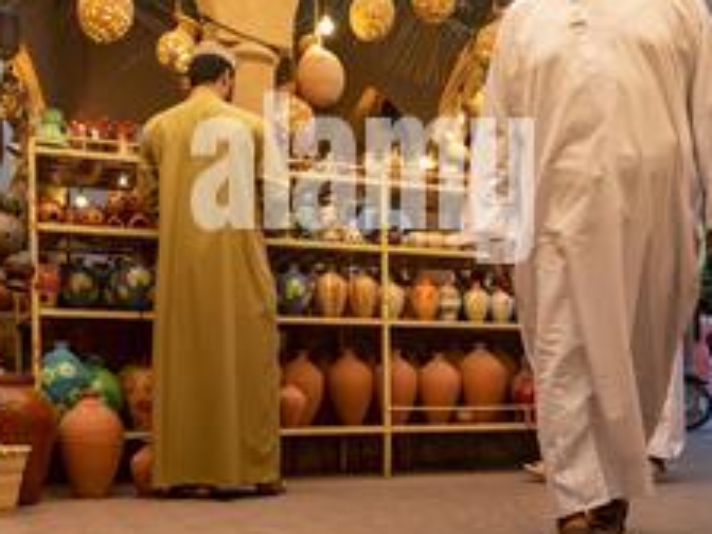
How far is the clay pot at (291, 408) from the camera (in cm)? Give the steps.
Edges: (291, 383), (291, 428)
Physical size ≈ 24.5 cm
Size in the image = 428 - 383 = 45 px
Focal length ≈ 1160 px
Depth = focal length × physical size / size in the image = 1160 × 24.5 / 45 = 631.6 cm
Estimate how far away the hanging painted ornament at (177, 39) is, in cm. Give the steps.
Edges: (191, 17), (164, 67)
Physical size ≈ 37.3 cm
Size in the image = √((191 - 164)² + (67 - 17)²) = 57 px
Depth = focal length × physical size / size in the image = 1160 × 37.3 / 57 = 759.1 cm
